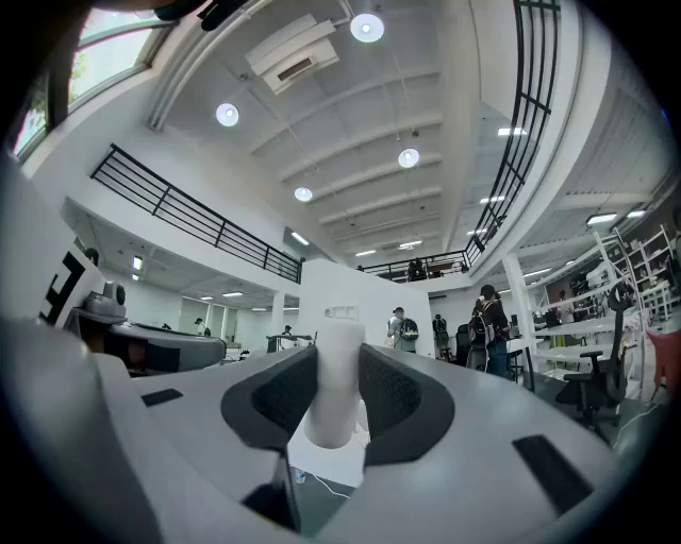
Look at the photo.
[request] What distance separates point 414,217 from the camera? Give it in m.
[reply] 6.780m
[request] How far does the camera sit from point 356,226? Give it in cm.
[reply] 759.0cm
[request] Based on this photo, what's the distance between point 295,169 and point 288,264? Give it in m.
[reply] 3.181m
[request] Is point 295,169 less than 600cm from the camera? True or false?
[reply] true
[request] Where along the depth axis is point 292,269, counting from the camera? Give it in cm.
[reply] 555.6cm
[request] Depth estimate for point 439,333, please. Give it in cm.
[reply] 437.4cm
